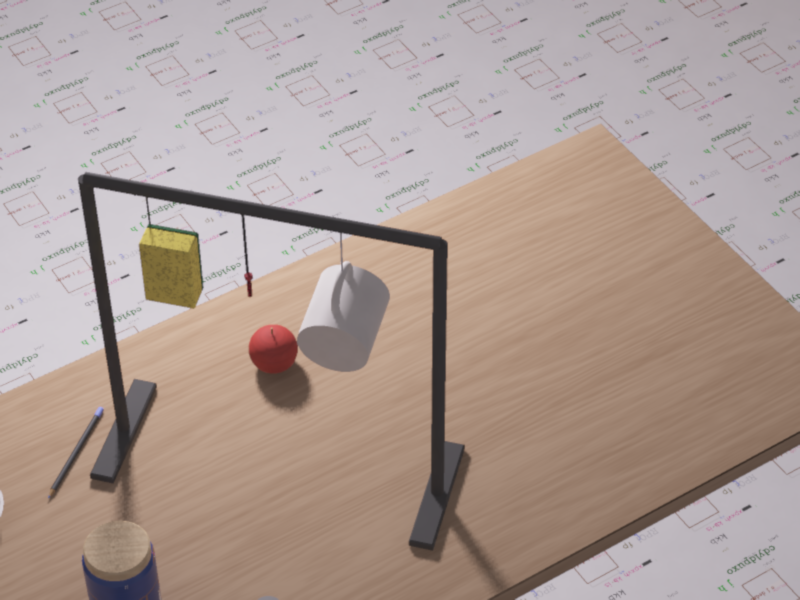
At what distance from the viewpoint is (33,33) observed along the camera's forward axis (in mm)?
4273

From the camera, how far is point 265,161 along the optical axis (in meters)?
4.013

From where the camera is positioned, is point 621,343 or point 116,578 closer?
point 116,578

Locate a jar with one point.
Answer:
[120, 563]

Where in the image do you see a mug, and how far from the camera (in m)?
(343, 318), 2.330 m

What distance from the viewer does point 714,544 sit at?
11.143ft

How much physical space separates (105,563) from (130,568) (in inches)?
1.13

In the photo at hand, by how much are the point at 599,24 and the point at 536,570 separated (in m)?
2.004

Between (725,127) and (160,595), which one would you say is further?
(725,127)

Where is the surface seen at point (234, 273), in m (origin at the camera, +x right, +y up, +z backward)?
(-0.296, 0.047, -3.813)

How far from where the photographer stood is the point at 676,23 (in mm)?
4284

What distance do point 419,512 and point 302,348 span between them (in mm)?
292

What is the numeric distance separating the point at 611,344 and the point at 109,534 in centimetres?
73.5

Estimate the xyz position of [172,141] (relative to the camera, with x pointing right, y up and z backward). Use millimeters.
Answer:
(-433, 302, -4052)

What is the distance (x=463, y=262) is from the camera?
9.317 feet

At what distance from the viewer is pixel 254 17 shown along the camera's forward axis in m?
4.304

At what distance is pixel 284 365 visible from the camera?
267.8cm

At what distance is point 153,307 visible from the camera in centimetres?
375.7

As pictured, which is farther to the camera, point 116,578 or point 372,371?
point 372,371
